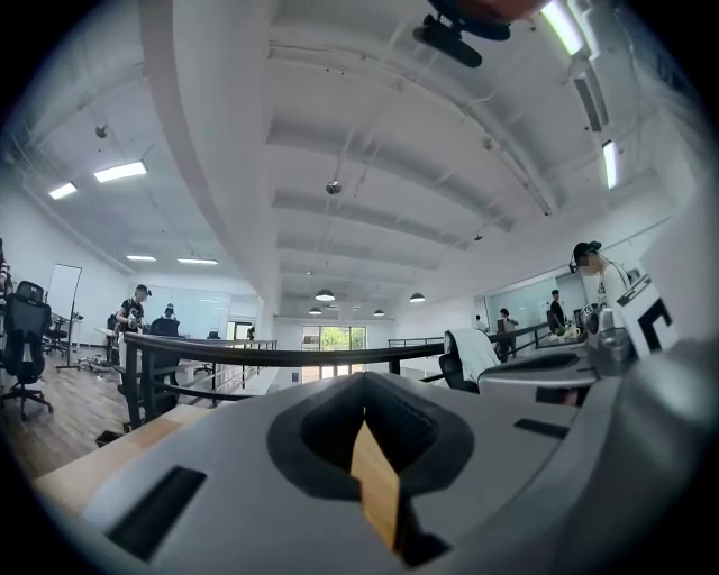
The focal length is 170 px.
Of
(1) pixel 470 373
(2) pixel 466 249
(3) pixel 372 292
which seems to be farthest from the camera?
(3) pixel 372 292

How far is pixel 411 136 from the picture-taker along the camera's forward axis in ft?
6.205

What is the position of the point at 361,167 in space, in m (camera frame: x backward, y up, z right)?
(-2.464, 1.985, 0.019)

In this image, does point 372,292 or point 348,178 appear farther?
point 372,292

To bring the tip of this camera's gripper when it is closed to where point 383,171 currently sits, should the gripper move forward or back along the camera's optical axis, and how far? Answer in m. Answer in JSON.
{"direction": "forward", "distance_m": 2.252}

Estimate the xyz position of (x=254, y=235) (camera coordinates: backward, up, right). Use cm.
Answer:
(-249.6, 87.2, -176.1)

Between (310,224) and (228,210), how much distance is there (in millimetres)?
2487

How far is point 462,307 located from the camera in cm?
492.0

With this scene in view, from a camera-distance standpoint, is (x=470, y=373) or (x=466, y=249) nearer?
(x=470, y=373)

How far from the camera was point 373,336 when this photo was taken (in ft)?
19.297

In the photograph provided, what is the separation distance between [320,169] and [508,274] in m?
5.182

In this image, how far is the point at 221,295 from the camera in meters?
4.253

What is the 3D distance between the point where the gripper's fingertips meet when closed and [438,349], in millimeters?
1114

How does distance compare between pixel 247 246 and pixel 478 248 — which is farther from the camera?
pixel 478 248

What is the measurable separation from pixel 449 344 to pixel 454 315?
4.826 m

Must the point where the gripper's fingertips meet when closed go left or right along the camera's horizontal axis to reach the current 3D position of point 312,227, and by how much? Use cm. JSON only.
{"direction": "left", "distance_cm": 116.7}

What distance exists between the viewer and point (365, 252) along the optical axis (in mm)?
5008

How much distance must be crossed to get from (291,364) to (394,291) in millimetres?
5983

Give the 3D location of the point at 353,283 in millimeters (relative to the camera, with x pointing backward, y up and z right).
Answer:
(-6287, 142, -250)

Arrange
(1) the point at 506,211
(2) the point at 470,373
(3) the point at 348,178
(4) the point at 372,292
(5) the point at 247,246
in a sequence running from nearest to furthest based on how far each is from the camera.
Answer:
(2) the point at 470,373
(5) the point at 247,246
(3) the point at 348,178
(1) the point at 506,211
(4) the point at 372,292

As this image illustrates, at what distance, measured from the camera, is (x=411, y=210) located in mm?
3487

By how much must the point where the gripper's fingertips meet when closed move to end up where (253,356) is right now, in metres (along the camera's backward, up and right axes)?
(-0.580, -0.274, -0.511)

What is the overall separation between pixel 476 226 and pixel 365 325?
185.29 inches

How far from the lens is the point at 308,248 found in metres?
4.510

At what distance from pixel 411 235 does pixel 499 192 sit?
2225mm

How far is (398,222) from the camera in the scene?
12.807 feet

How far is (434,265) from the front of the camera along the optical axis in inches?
225.44
